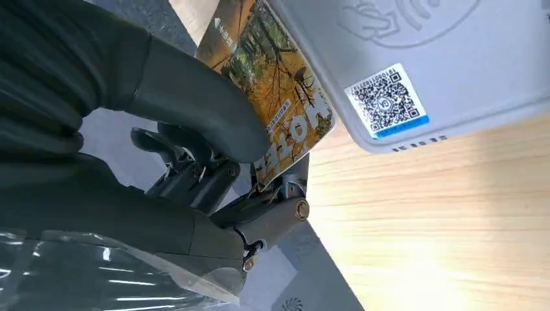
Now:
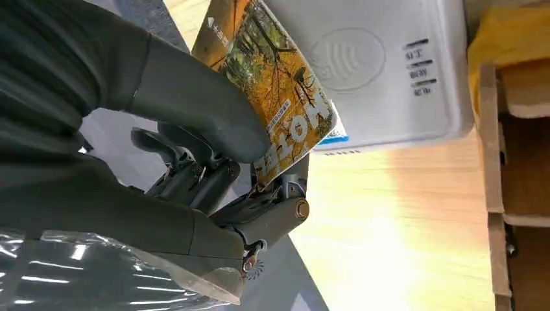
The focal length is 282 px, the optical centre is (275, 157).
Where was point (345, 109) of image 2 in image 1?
[424, 74]
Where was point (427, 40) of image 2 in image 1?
out of view
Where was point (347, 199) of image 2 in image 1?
[415, 214]
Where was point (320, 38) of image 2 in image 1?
out of view
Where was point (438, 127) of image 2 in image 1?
out of view
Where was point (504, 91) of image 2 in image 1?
out of view
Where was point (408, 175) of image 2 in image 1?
[509, 169]
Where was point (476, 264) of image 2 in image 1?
out of view
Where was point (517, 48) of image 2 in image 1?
out of view
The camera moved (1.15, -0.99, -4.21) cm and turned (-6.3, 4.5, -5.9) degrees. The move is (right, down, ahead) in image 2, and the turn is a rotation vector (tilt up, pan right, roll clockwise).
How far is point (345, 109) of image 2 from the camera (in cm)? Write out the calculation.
In image 1: (424, 74)
Lens distortion: small
Corrected for the turn = (424, 74) rotated by (6.3, -4.5, 5.9) degrees = (411, 58)
Parallax in x = 411 − 345 = 66 px
Pixels from centre = 411 − 275 = 136 px
Depth = (focal length × move right − pixels from centre × move ahead) ÷ parallax = (282 × 1.15 − 136 × (-4.21)) ÷ 66 = (324.3 − (-572.56)) ÷ 66 = 896.86 ÷ 66 = 13.6 cm
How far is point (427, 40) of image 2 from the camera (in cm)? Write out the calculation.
In image 1: out of view, so can't triangulate
Depth ≈ 10.2 cm
